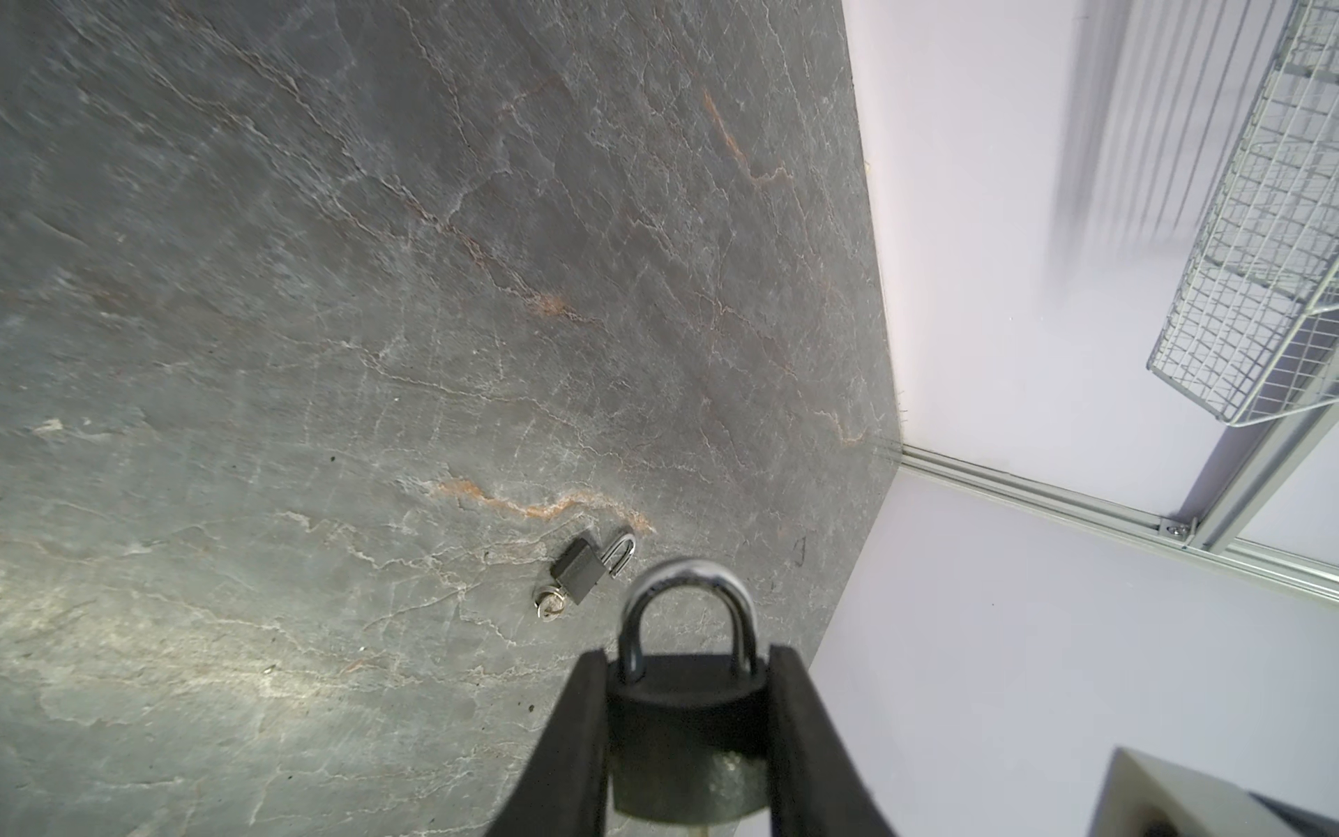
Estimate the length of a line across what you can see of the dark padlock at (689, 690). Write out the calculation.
True size ≈ 2.8 cm
Edge pixels: (607, 691), (766, 690)
Apparent size = √((766 - 607)² + (691 - 690)²) = 159 px
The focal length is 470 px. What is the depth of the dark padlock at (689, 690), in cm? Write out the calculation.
Depth = focal length · true size / apparent size = 470 · 2.8 / 159 = 8.3 cm
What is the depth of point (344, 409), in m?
0.194
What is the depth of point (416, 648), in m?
0.241
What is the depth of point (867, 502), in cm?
75.1
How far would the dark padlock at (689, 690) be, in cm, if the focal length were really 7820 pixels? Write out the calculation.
Depth = focal length · true size / apparent size = 7820 · 2.8 / 159 = 137.7 cm
